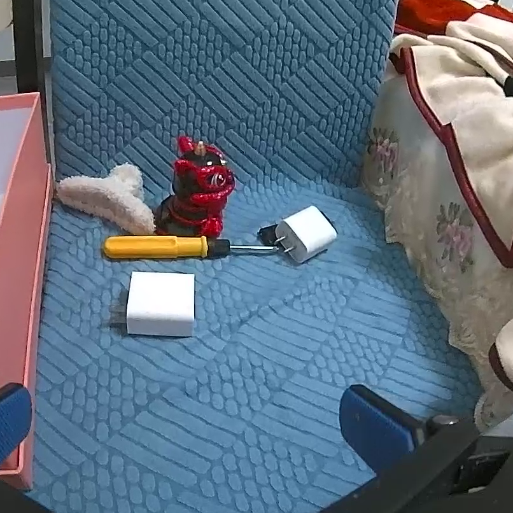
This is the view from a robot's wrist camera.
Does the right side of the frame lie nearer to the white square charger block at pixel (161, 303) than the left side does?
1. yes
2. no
2
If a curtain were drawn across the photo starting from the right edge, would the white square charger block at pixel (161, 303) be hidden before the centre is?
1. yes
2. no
2
